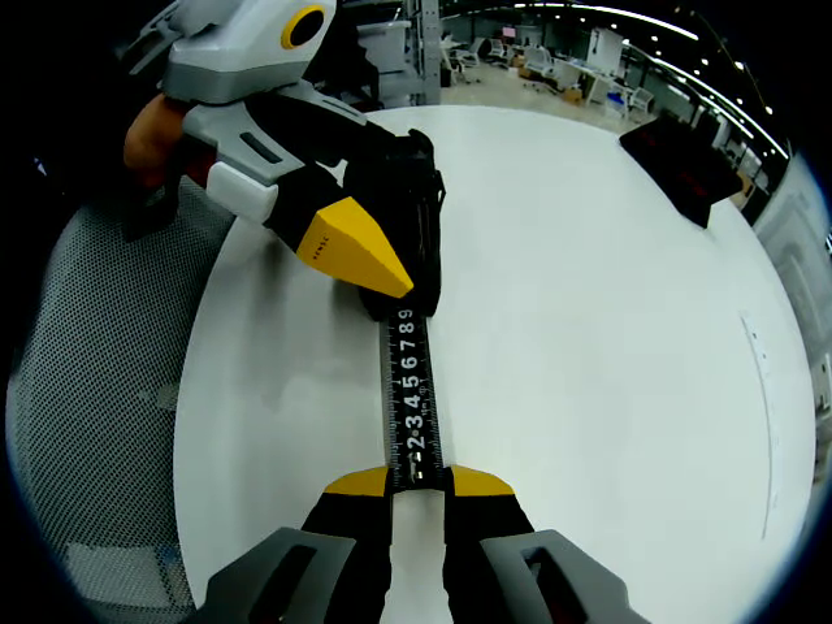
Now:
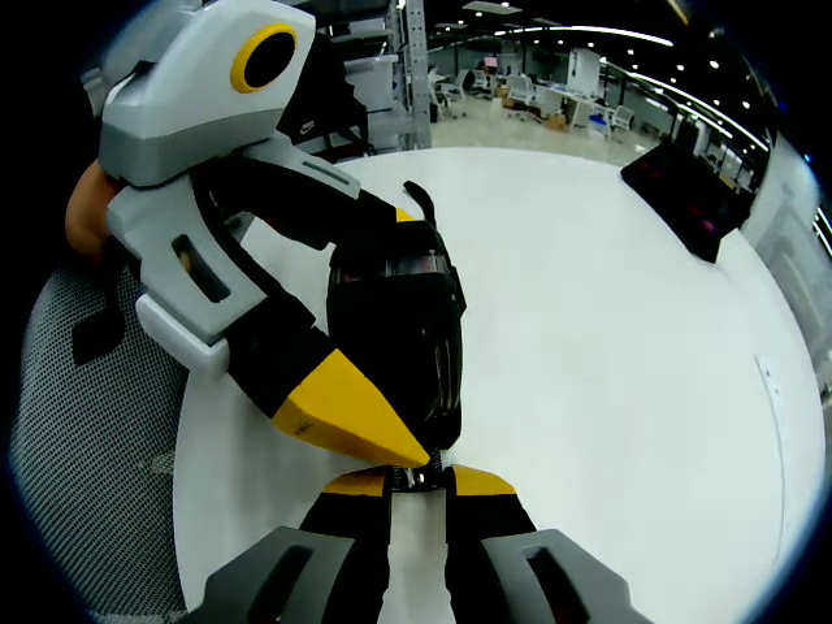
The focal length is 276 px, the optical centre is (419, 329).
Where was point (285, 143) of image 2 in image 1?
[308, 87]
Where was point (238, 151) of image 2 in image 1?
[276, 89]
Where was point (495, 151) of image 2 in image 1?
[499, 111]
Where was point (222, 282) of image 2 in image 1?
[276, 155]
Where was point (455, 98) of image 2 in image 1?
[470, 64]
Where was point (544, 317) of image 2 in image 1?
[525, 237]
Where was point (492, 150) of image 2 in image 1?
[496, 109]
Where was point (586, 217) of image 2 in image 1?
[577, 170]
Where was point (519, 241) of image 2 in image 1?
[509, 180]
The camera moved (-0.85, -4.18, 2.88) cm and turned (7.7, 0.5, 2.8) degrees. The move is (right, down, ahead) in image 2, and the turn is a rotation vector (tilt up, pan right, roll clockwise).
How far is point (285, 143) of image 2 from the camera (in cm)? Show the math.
In image 1: (308, 87)
Lens distortion: too large to triangulate
Estimated depth ≈ 12.1 cm
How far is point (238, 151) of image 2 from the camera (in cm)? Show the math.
In image 1: (276, 89)
Lens distortion: too large to triangulate
Estimated depth ≈ 9.0 cm
